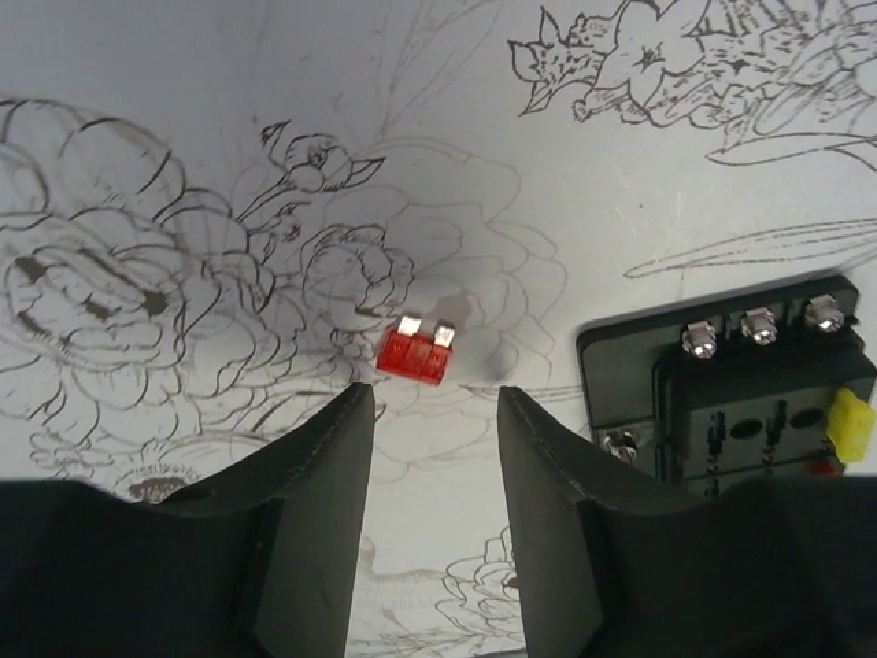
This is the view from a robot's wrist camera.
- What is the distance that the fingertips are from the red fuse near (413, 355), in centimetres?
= 1.1
